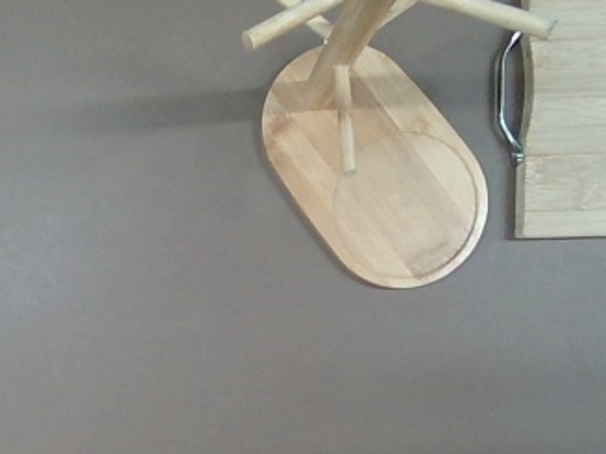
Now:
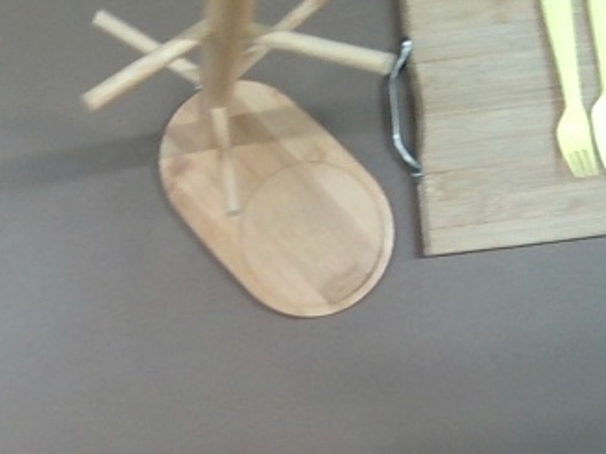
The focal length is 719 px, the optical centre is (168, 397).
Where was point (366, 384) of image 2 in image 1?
[441, 361]
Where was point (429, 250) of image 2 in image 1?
[520, 232]
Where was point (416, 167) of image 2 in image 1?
[518, 147]
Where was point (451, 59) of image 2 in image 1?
[568, 40]
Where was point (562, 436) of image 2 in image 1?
out of view
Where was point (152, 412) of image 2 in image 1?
[226, 368]
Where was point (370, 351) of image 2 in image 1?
[449, 328]
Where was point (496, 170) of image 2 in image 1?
[598, 158]
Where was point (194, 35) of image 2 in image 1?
out of view
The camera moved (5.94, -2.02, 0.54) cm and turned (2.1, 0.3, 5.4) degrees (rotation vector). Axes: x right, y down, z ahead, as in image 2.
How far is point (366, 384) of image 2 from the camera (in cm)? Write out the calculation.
Same point in image 1: (441, 361)
Lens distortion: small
Without the rotation = (441, 361) rotated by (-2.1, -0.3, -5.4) degrees = (433, 362)
Shift in x = 433 - 366 = 67 px
Pixels from centre = 433 - 168 = 265 px
Depth = (focal length × move right - pixels from centre × move ahead) / shift = (719 × 5.94 - 265 × 0.54) / 67 = (4270.86 - 143.1) / 67 = 4127.76 / 67 = 61.6 cm
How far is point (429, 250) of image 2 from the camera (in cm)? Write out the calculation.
Same point in image 1: (520, 232)
Lens distortion: small
Without the rotation = (520, 232) rotated by (-2.1, -0.3, -5.4) degrees = (497, 228)
Shift in x = 497 - 429 = 68 px
Pixels from centre = 497 - 168 = 329 px
Depth = (focal length × move right - pixels from centre × move ahead) / shift = (719 × 5.94 - 329 × 0.54) / 68 = (4270.86 - 177.66) / 68 = 4093.2 / 68 = 60.2 cm
